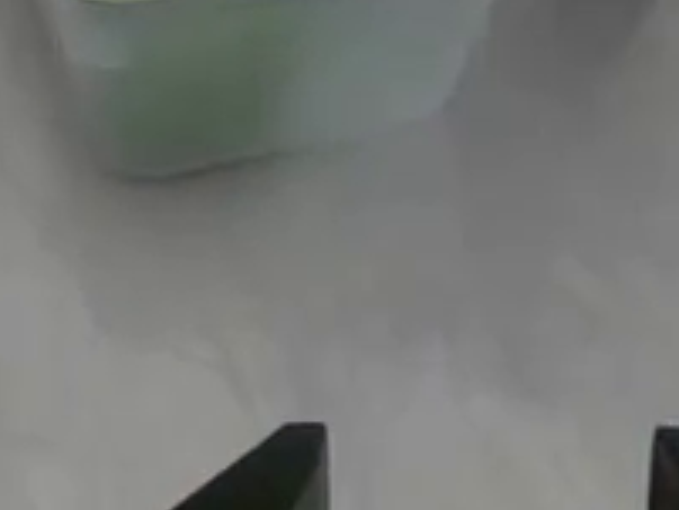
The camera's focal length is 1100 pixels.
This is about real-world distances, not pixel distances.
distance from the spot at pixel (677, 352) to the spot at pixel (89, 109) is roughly 6 inches
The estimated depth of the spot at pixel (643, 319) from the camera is 11 inches.
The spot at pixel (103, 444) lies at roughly 10 inches from the camera.
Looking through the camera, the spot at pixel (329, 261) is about 11 inches away.
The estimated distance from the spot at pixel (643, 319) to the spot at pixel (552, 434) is 2 inches.
